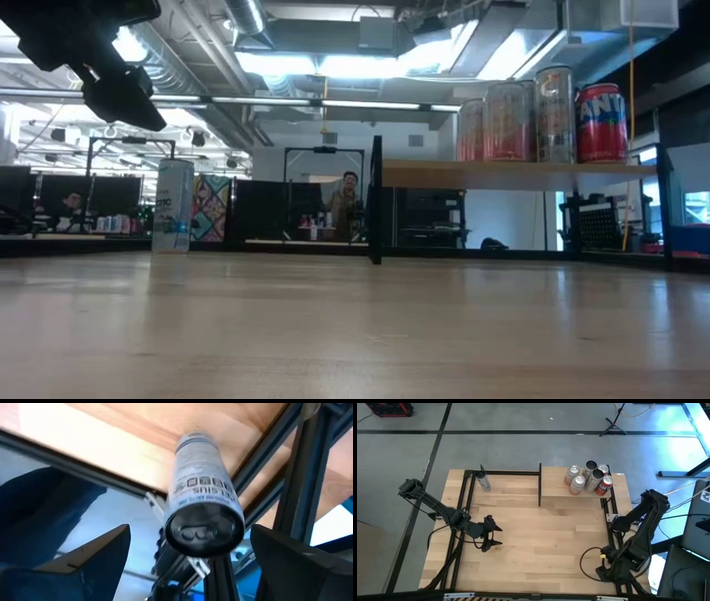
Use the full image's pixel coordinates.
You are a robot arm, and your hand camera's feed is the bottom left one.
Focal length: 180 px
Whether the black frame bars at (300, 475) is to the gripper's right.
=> yes
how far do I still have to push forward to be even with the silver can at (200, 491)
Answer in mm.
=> 24
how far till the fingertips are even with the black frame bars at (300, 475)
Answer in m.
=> 0.048
